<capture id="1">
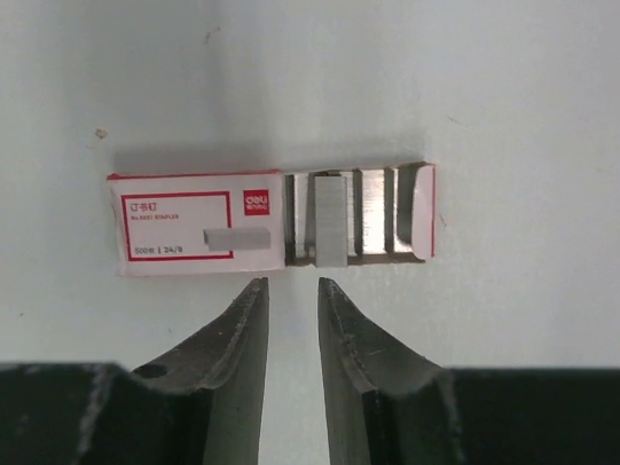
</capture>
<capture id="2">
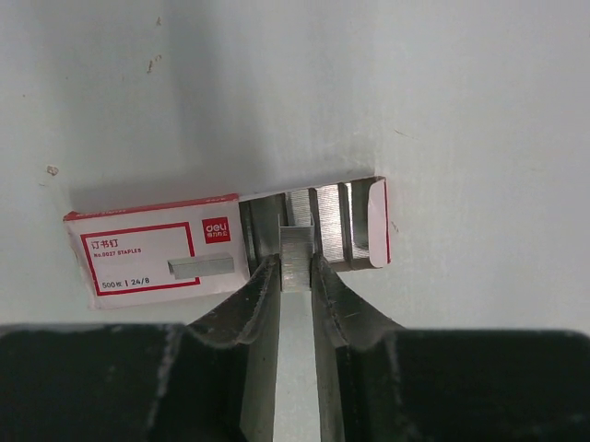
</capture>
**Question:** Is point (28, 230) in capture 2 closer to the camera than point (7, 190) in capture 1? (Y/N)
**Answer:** Y

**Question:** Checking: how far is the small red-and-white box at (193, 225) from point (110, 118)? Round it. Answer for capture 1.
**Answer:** 5 cm

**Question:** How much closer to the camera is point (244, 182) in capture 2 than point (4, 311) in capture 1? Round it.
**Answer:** 4 cm

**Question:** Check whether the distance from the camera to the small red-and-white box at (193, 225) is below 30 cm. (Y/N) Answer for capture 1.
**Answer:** Y

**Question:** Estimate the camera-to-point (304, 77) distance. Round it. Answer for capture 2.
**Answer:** 14 cm

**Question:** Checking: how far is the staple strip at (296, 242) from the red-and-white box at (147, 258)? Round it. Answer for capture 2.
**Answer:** 6 cm

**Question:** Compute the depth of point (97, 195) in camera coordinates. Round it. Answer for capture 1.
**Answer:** 18 cm

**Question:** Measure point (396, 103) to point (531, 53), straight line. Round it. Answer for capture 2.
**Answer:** 6 cm

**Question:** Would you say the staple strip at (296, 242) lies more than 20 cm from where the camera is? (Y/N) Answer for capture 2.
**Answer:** N

